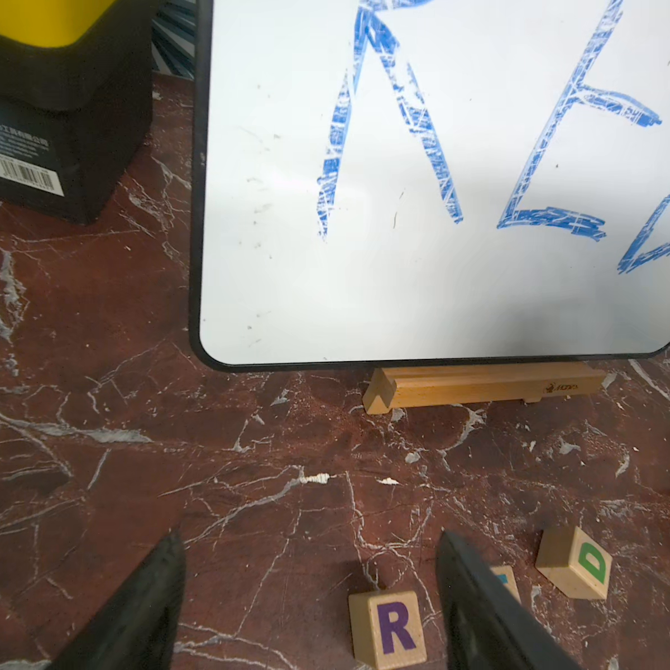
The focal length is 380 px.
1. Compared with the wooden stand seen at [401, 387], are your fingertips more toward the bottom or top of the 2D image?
Bottom
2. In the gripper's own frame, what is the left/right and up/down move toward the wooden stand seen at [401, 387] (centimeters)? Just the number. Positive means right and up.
5.6, -4.3
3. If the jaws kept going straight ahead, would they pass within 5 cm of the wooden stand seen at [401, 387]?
No
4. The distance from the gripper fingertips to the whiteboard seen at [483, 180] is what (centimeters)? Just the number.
18.1
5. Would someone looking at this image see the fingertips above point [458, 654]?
Yes
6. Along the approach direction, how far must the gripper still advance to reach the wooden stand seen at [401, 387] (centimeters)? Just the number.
12.9
